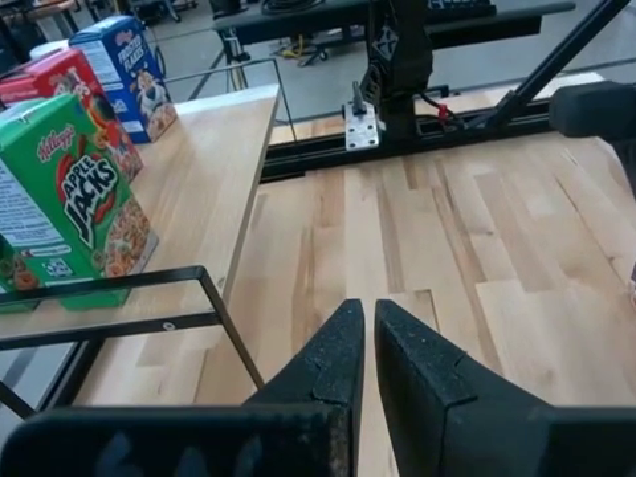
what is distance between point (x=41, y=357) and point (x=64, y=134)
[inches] 11.4 in
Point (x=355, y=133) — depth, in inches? 27.0 in
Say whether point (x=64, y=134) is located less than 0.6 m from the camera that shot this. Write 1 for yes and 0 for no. 1
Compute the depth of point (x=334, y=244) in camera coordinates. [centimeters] 52.2 cm
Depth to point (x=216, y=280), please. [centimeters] 28.9 cm
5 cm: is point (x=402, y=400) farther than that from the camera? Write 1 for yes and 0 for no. 1
